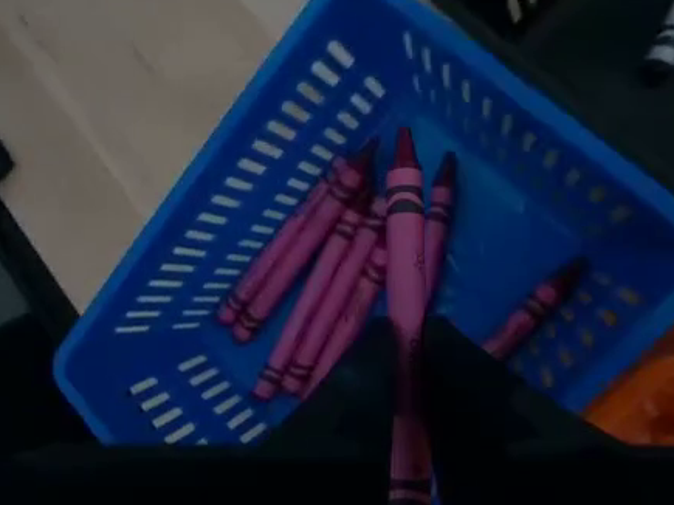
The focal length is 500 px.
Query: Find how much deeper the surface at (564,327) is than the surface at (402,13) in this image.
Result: Depth difference is 2.1 centimeters.
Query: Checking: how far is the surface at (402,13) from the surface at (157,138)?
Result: 13.3 centimeters
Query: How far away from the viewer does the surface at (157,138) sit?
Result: It's about 21.4 centimeters away.
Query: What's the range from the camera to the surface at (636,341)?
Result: The depth is 10.0 centimeters.
